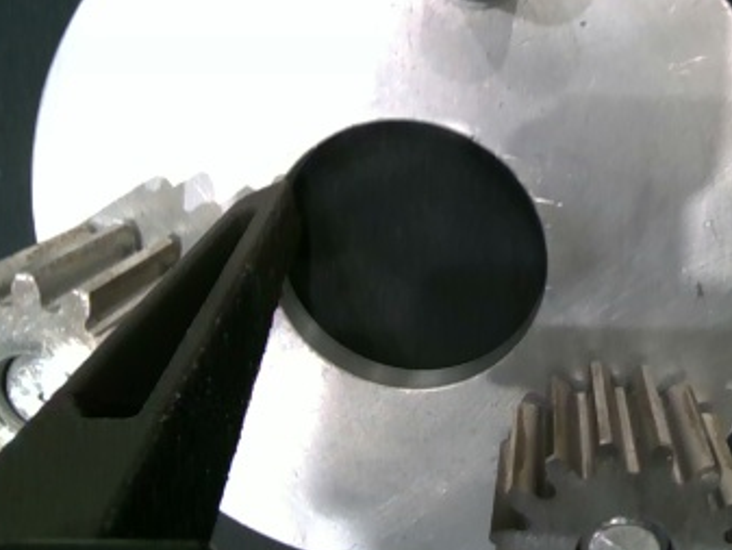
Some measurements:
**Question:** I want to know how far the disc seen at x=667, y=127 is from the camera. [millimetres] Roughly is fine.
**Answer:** 107 mm

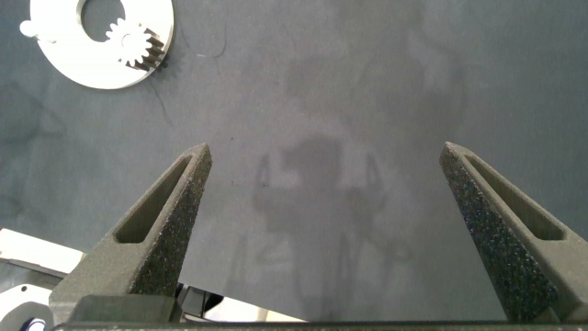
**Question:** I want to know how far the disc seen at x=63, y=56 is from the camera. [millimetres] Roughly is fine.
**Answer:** 290 mm

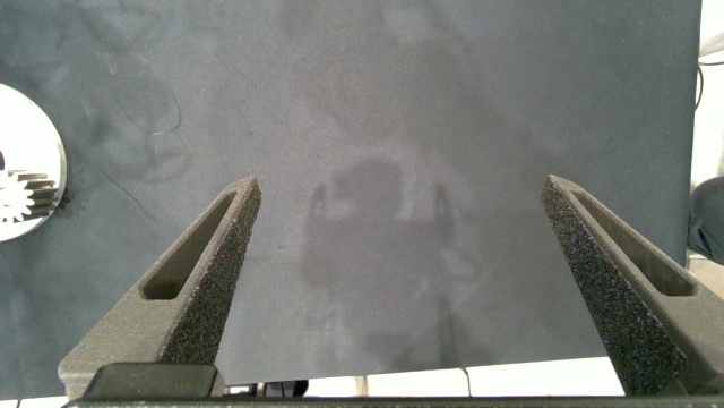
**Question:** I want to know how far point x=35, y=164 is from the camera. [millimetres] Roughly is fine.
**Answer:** 311 mm

